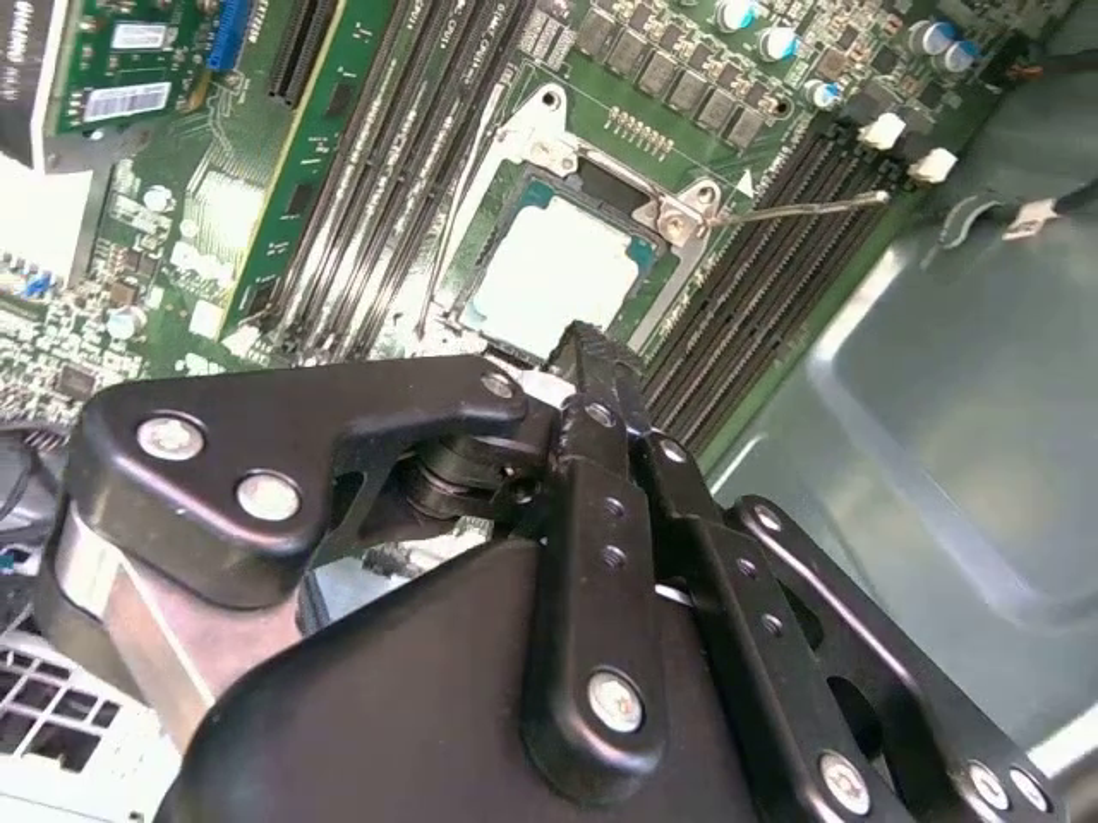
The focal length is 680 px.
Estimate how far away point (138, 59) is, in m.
0.15
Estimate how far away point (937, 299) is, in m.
0.20
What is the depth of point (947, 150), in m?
0.21
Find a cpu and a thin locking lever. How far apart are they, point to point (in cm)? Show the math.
Cpu: at (553, 276), depth ≈ 21.7 cm
Thin locking lever: at (807, 206), depth ≈ 21.3 cm
Offset across the image ≈ 8.3 cm
Depth offset = 21.7 − 21.3 = 0.4 cm
Total distance = √(offset across the image² + depth offset²) = √(8.3² + 0.4²) = 8.3 cm
